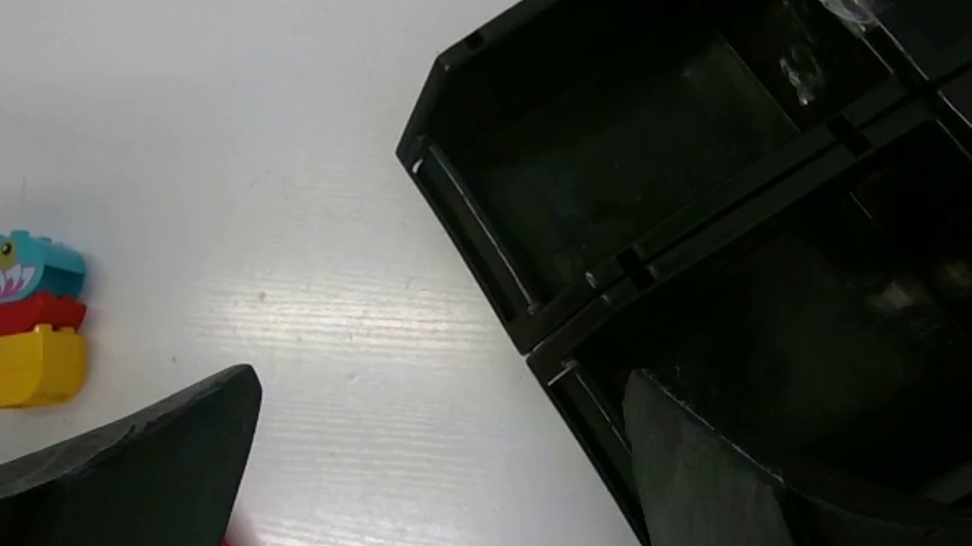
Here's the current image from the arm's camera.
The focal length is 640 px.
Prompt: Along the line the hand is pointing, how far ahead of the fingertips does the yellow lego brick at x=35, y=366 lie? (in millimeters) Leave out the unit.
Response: 111

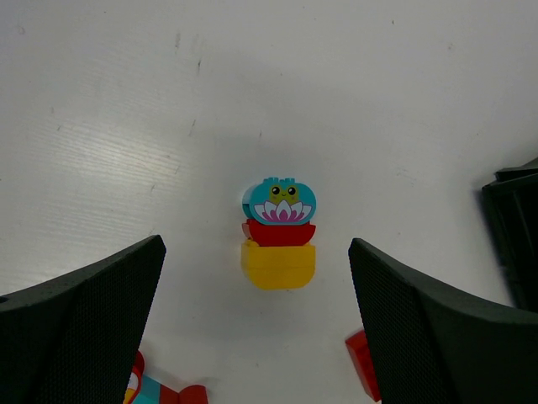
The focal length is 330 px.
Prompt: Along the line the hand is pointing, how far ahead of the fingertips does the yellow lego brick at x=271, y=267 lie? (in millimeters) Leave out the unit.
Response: 60

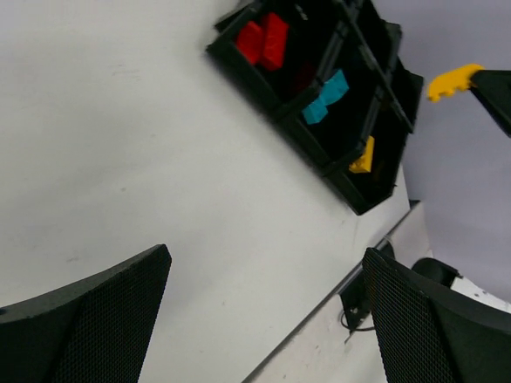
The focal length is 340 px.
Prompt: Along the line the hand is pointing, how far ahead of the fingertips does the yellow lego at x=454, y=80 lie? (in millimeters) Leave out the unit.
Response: 275

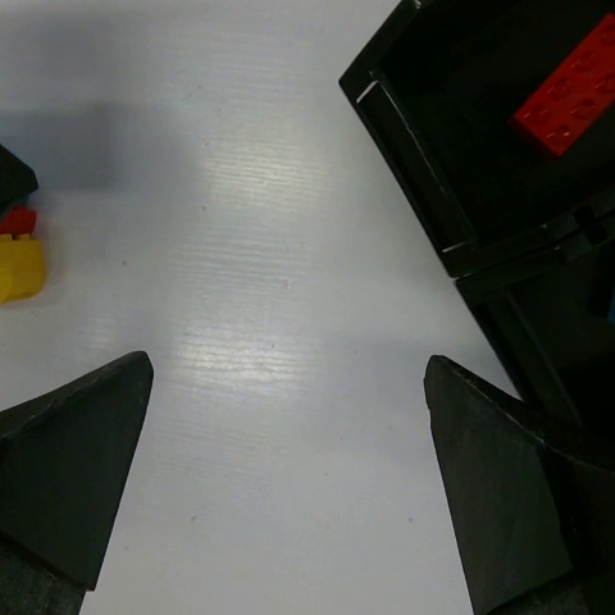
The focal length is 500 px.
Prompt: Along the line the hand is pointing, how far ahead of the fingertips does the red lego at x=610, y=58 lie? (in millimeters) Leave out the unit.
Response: 167

